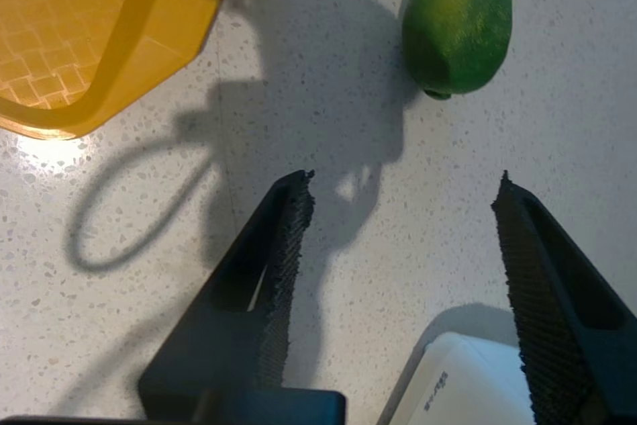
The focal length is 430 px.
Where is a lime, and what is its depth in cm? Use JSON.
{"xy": [456, 30], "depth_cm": 24.0}
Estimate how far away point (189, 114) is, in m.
0.244
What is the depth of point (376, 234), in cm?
32.3
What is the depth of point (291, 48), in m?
0.258
